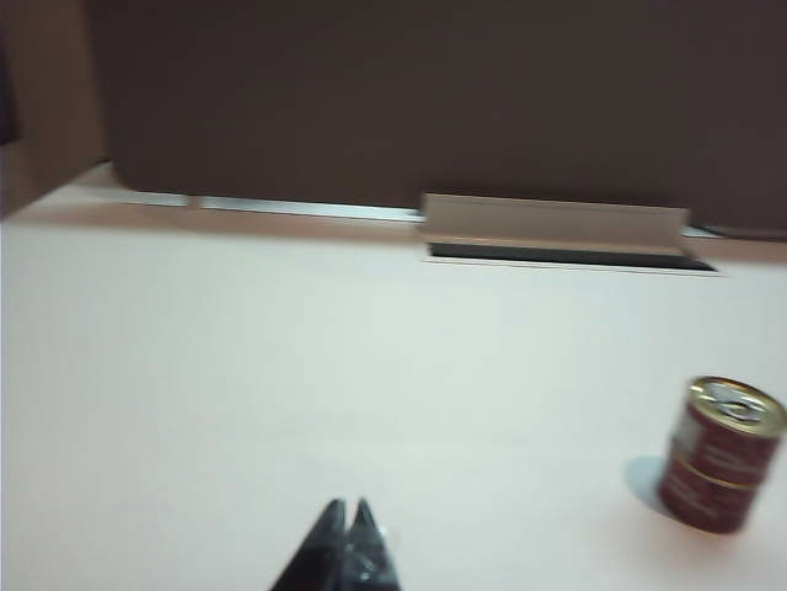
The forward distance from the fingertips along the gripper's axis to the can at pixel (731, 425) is 16.6 centimeters.
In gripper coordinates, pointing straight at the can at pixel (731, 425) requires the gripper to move down.
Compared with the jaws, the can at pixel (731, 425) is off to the right.
